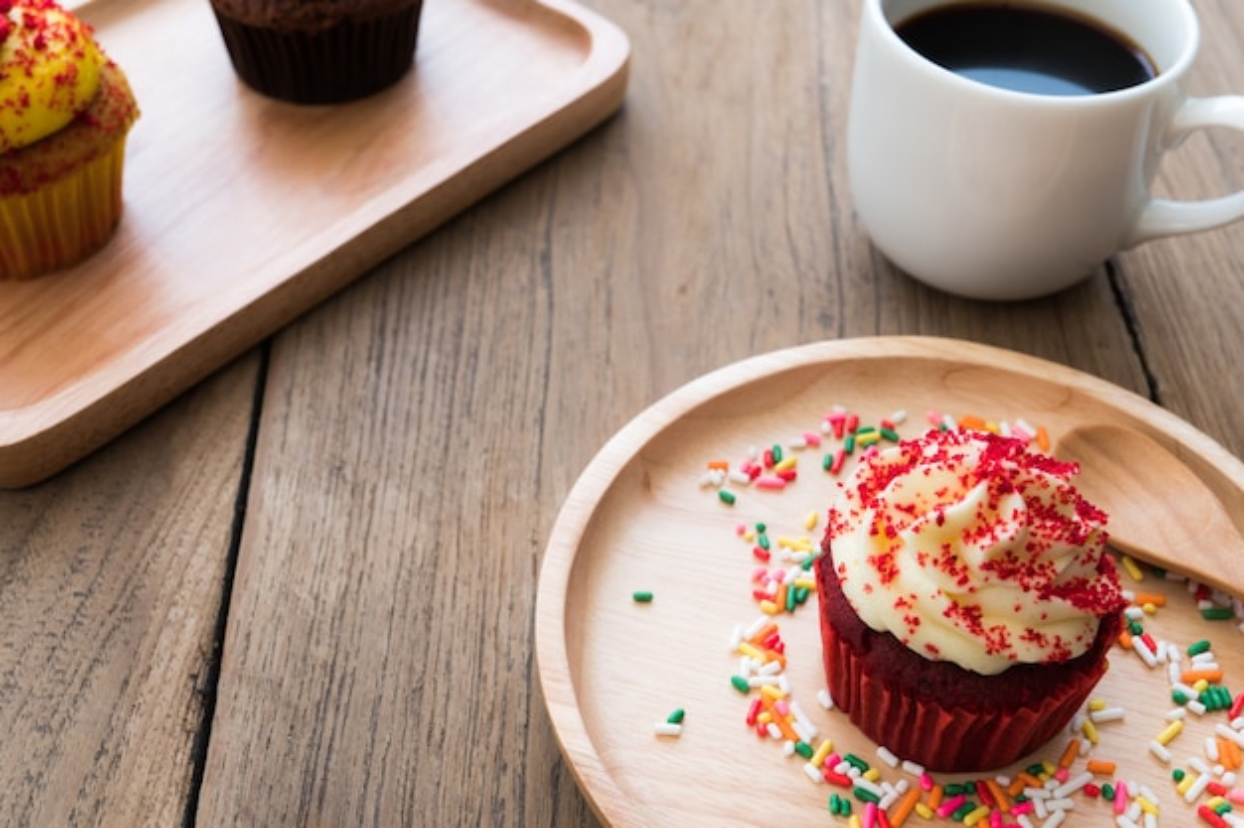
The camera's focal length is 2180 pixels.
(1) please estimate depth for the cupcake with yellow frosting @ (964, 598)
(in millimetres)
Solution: Around 482 millimetres.
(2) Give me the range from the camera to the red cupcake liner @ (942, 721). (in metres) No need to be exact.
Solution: Roughly 0.49 metres from the viewpoint.
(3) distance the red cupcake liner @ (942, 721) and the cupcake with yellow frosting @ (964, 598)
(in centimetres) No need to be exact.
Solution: Approximately 3 centimetres.
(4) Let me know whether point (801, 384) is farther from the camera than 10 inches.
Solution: yes
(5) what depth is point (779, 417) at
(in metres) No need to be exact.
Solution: About 0.58 metres.
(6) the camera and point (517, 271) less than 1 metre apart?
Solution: yes
